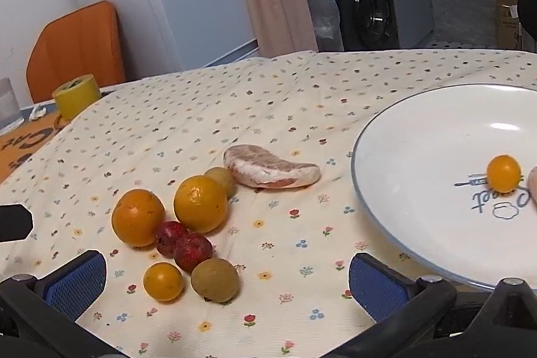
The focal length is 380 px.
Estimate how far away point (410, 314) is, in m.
0.07
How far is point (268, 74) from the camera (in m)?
0.49
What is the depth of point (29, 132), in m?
0.63
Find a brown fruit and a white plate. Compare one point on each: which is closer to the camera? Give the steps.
Brown fruit: at (215, 279), depth ≈ 20.8 cm
White plate: at (419, 161), depth ≈ 25.1 cm
Depths: 20.8 < 25.1
Answer: brown fruit
